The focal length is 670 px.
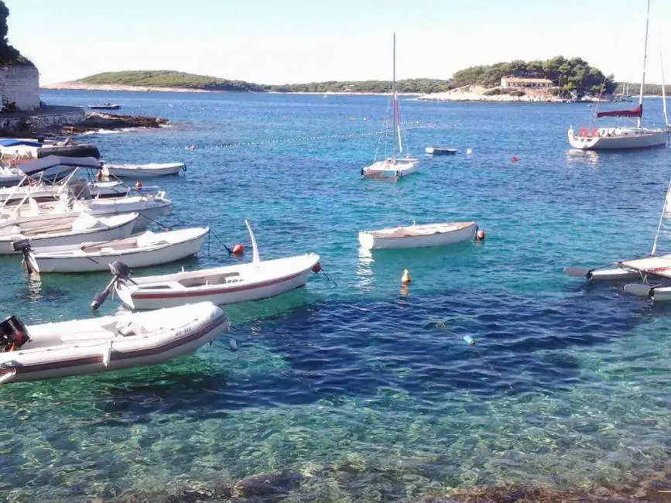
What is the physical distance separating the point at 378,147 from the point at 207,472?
2575 inches

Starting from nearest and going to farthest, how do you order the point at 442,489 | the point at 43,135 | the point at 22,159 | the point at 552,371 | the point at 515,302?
the point at 442,489
the point at 552,371
the point at 515,302
the point at 22,159
the point at 43,135

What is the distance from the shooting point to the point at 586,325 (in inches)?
849

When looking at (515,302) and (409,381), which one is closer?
(409,381)

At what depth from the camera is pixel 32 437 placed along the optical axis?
14766 millimetres

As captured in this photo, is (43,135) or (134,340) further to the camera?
(43,135)

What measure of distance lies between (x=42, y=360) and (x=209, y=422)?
179 inches

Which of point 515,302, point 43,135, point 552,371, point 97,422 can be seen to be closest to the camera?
point 97,422

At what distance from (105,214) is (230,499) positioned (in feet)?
78.5

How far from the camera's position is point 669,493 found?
12.6 meters

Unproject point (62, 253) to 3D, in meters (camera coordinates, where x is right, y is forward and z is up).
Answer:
(-10.73, 26.30, -0.08)

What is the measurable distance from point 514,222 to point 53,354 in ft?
89.8

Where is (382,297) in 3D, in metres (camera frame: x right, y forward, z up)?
(1.73, 24.50, -1.68)

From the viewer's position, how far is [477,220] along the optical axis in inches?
1502

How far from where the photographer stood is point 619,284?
25.5 metres

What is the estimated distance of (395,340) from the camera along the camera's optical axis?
20312 mm

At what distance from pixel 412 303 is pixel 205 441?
10946 millimetres

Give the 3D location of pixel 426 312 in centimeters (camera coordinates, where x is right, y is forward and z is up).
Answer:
(309, 2286, -207)

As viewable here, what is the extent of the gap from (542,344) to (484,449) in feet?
21.4

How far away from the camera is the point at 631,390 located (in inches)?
675

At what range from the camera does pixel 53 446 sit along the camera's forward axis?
47.5ft

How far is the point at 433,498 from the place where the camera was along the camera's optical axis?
1267 centimetres
